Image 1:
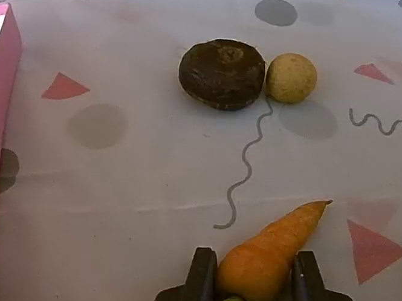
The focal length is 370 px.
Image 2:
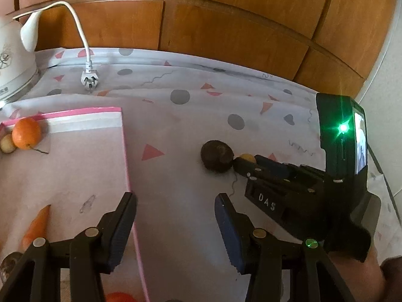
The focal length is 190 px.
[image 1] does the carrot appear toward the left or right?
right
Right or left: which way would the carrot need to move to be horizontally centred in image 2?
right
